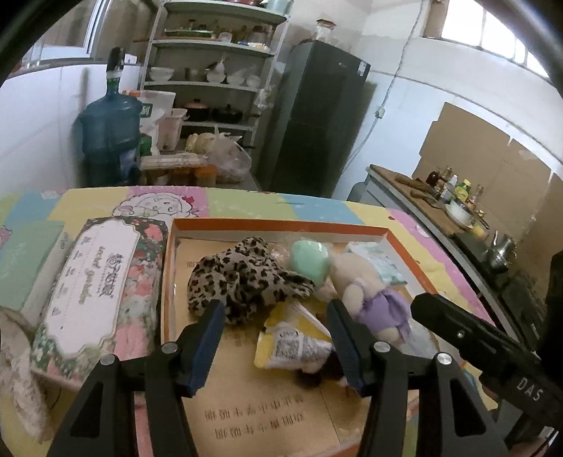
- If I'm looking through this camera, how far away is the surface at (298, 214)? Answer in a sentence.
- The camera is separated from the surface at (298, 214) by 13 inches.
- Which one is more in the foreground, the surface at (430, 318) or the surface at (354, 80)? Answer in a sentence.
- The surface at (430, 318) and the surface at (354, 80) differ in depth, and the closer of them is the surface at (430, 318).
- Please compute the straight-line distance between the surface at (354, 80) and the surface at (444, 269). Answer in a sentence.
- The real-world distance between the surface at (354, 80) and the surface at (444, 269) is approximately 69 inches.
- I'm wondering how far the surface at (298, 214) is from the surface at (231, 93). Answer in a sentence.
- The distance separating the surface at (231, 93) and the surface at (298, 214) is roughly 72 inches.
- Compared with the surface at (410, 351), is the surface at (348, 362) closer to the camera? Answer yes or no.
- yes
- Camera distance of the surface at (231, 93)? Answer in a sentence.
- The surface at (231, 93) appears at a camera distance of 66 inches.
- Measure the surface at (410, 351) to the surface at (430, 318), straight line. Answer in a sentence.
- The Euclidean distance from the surface at (410, 351) to the surface at (430, 318) measures 3 inches.
